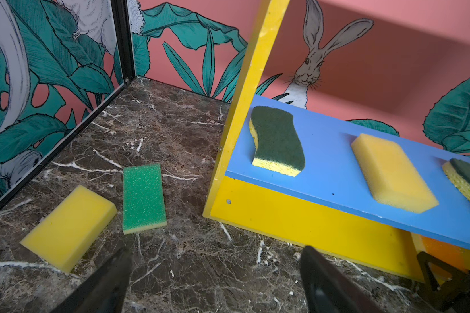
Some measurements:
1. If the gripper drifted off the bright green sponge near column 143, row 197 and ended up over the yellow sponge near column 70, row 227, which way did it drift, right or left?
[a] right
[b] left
[b]
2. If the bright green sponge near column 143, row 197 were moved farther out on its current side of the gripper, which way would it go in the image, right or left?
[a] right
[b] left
[b]
